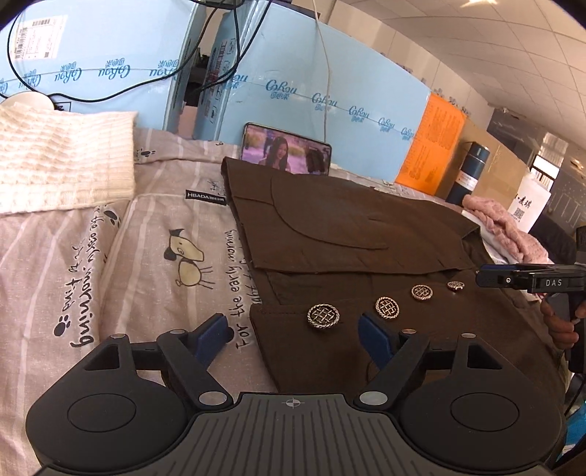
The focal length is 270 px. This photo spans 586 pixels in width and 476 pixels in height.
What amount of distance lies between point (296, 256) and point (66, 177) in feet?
0.743

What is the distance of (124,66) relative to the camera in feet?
0.859

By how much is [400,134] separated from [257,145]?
352mm

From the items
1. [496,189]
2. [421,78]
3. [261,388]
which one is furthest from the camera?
[421,78]

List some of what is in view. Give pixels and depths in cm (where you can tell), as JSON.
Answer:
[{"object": "grey-pink sheet", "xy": [66, 263], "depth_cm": 13.5}, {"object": "pink garment", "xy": [508, 226], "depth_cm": 47.3}, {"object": "dark flask", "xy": [468, 175], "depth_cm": 65.3}, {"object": "dark brown garment", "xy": [348, 234], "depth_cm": 28.0}, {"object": "cream knit garment", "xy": [62, 161]}]

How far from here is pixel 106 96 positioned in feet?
0.908

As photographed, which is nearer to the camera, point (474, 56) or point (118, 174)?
point (118, 174)

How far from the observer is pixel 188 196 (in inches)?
10.19

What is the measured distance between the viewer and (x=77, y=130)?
22.4 cm

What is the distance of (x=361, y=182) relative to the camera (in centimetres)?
50.7

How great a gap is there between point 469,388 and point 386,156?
1.951 feet

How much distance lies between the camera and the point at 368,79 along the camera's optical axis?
0.423 m

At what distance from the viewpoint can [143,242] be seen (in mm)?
183

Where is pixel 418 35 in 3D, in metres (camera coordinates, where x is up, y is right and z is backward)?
(3.390, 1.939, -2.942)

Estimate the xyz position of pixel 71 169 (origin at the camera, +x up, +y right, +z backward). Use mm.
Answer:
(79, -214, -188)

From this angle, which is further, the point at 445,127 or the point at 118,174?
the point at 445,127

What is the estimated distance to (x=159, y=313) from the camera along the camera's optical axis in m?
0.142

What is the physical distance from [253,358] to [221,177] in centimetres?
24.9
